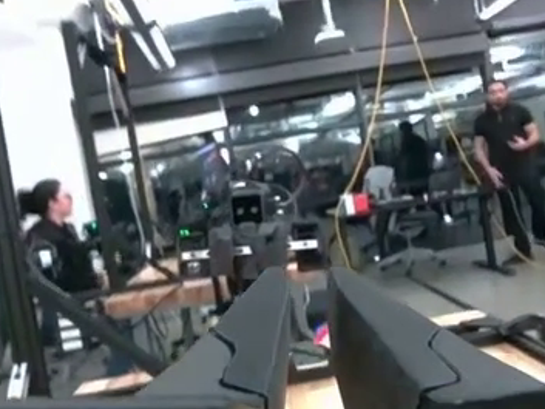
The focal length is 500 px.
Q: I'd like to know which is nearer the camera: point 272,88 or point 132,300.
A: Point 132,300.
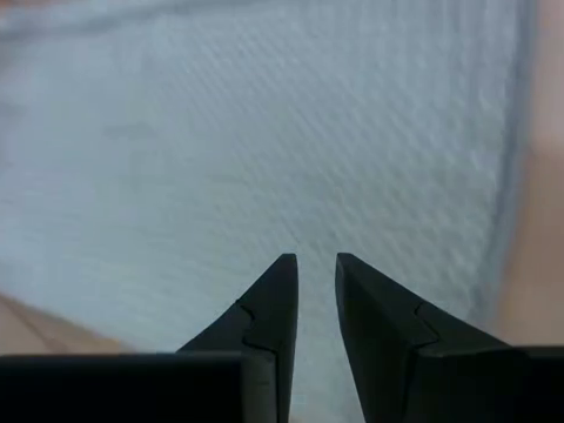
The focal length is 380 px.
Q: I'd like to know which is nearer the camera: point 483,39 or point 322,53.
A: Point 483,39.
